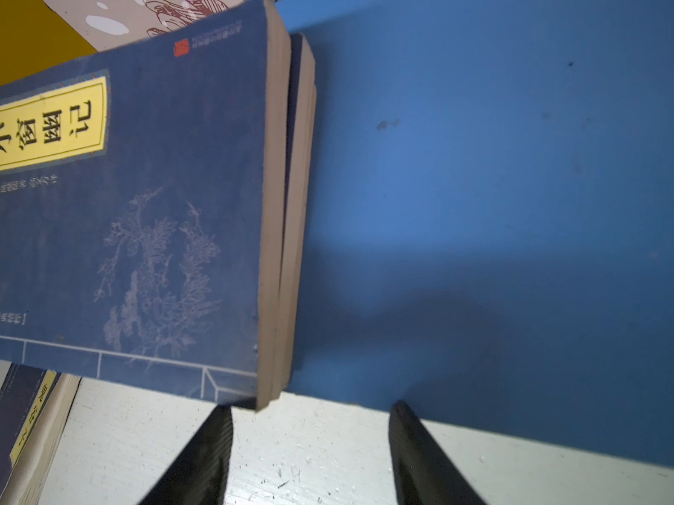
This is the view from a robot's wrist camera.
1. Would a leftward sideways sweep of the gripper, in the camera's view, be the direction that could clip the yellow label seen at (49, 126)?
yes
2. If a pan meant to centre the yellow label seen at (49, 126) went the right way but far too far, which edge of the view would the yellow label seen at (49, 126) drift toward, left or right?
right
